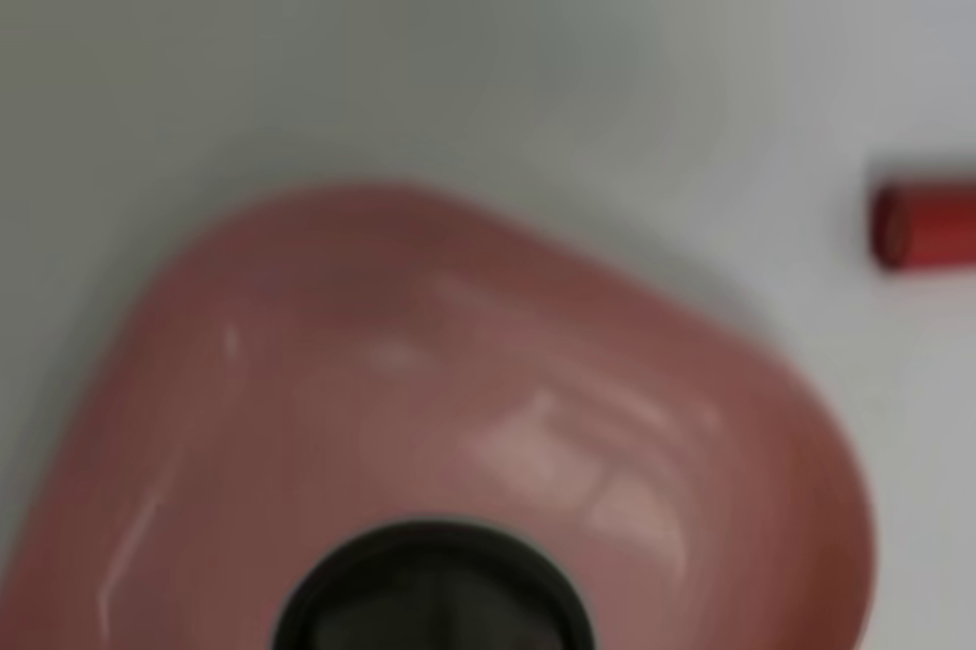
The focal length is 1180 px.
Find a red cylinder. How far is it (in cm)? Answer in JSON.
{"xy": [957, 221], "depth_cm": 20.3}
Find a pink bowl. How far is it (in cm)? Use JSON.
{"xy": [369, 392], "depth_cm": 20.6}
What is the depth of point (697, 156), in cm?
20.6
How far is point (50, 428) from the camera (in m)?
0.205
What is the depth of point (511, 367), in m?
0.206
